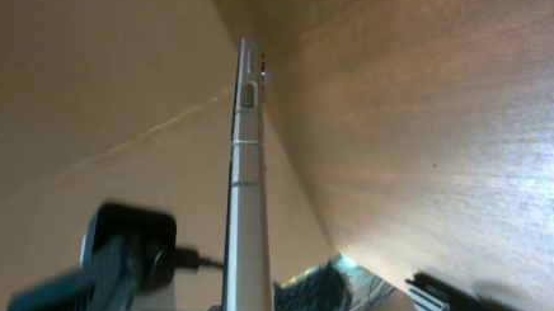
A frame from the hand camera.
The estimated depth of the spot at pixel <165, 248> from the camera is 0.214 m.
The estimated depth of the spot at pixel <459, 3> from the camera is 0.280 m.
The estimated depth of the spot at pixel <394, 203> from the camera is 0.511 m.
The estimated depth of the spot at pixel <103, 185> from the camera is 0.785 m.
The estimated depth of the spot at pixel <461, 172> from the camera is 0.360 m.
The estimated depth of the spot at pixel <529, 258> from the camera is 0.331 m.
